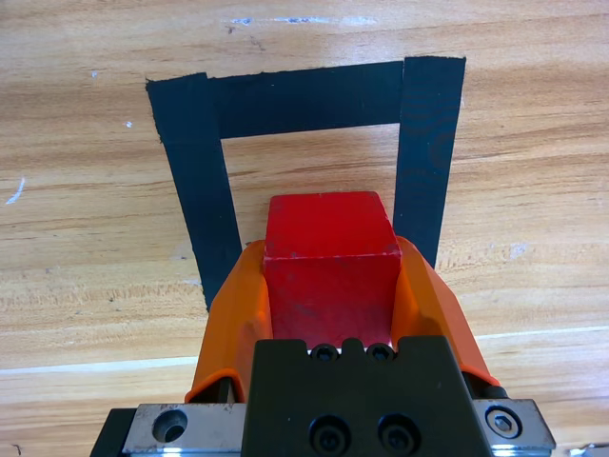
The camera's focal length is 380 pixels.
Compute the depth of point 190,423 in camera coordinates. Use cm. 7.4 centimetres.
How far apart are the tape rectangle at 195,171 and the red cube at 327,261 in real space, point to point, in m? Straight line: 0.062 metres.
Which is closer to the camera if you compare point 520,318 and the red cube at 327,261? The red cube at 327,261 is closer to the camera.
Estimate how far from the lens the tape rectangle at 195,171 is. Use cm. The camera is 13.6 centimetres from the tape rectangle at 195,171.
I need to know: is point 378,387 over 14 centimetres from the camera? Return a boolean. False
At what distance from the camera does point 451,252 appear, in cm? Maybe 15.9 centimetres.
